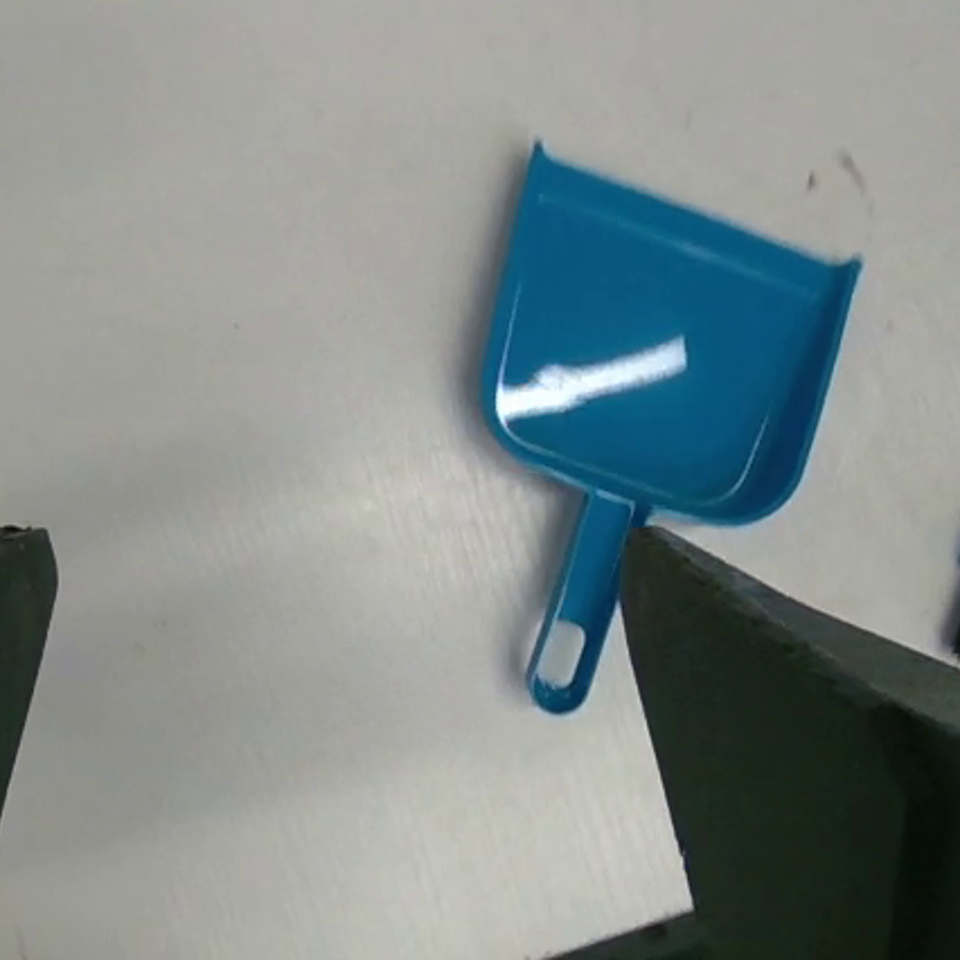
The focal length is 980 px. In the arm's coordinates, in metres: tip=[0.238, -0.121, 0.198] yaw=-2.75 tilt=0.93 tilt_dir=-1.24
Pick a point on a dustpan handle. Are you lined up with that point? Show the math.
Dustpan handle: at (584, 600)
Where the gripper would land if lowered vertically: (301, 513)
Offset right in the picture ≈ 0.097 m
Offset up in the picture ≈ -0.030 m
Picture right, in the arm's axes = (cos(yaw), sin(yaw)) = (cos(-2.75), sin(-2.75)) = (-0.924, -0.382)
Picture up, in the arm's axes = (-sin(yaw), cos(yaw)) = (0.382, -0.924)
Move = offset right × picture right + offset up × picture up = 0.097 × (-0.924, -0.382) + (-0.030) × (0.382, -0.924) = (-0.101, -0.009) m
New position = tip + move = (0.238, -0.121) + (-0.101, -0.009) = (0.137, -0.130) m
Distance to move = √((-0.101)² + (-0.009)²) = 0.101 m
Lined up (within 0.02 m)? 0.101 ≥ 0.02, so no
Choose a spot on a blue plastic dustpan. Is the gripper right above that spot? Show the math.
Blue plastic dustpan: at (663, 339)
Where the gripper would land if lowered vertically: (301, 513)
Offset right in the picture ≈ 0.128 m
Offset up in the picture ≈ 0.061 m
Picture right, in the arm's axes = (cos(yaw), sin(yaw)) = (cos(-2.75), sin(-2.75)) = (-0.924, -0.382)
Picture up, in the arm's axes = (-sin(yaw), cos(yaw)) = (0.382, -0.924)
Move = offset right × picture right + offset up × picture up = 0.128 × (-0.924, -0.382) + 0.061 × (0.382, -0.924) = (-0.095, -0.105) m
New position = tip + move = (0.238, -0.121) + (-0.095, -0.105) = (0.143, -0.226) m
Distance to move = √((-0.095)² + (-0.105)²) = 0.142 m
Lined up (within 0.02 m)? 0.142 ≥ 0.02, so no
